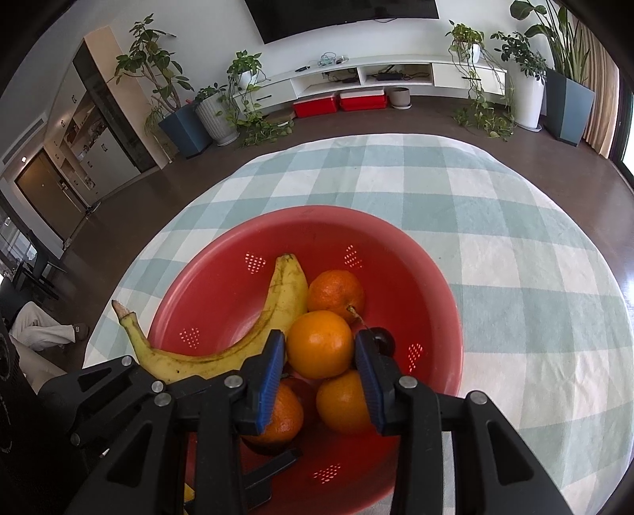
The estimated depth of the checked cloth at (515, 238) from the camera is 16 cm.
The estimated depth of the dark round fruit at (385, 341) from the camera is 13 cm.
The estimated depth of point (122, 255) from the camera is 147 cm.
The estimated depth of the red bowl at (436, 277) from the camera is 11 cm.
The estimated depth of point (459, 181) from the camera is 22 cm.
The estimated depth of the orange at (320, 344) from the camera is 11 cm.
